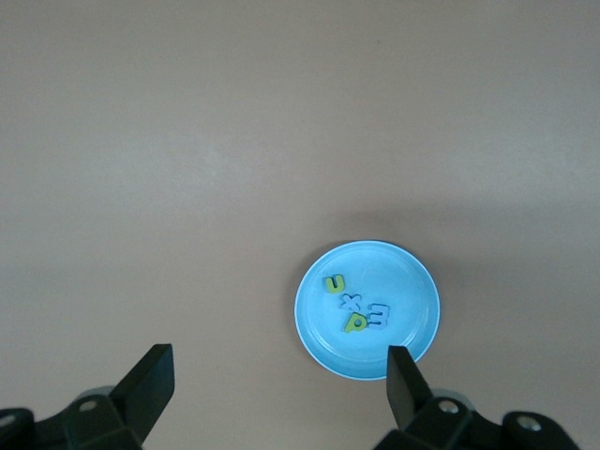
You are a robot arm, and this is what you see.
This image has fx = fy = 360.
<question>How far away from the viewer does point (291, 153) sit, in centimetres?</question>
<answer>Its depth is about 50.8cm.</answer>
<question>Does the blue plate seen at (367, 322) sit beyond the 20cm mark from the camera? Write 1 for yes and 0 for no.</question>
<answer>1</answer>
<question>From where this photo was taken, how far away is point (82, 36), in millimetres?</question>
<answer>498mm from the camera.</answer>
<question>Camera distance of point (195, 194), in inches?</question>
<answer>Roughly 20.4in from the viewpoint.</answer>
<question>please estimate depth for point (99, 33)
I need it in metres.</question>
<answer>The camera is 0.497m from point (99, 33).</answer>
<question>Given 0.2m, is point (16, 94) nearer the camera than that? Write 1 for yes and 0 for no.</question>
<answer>0</answer>
